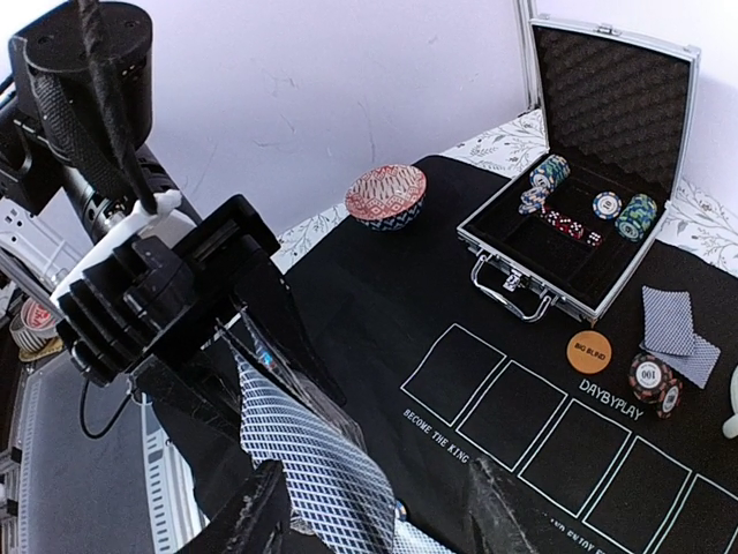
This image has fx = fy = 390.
Tell which is farther away: the surface at (149, 152) or the surface at (699, 314).

the surface at (699, 314)

Tell me how far into the scene the surface at (179, 73) sits, measured from the camera. Measure in cm.

47 centimetres

Estimate how far from the lens the surface at (228, 432) is. Measure in cm.

16 centimetres

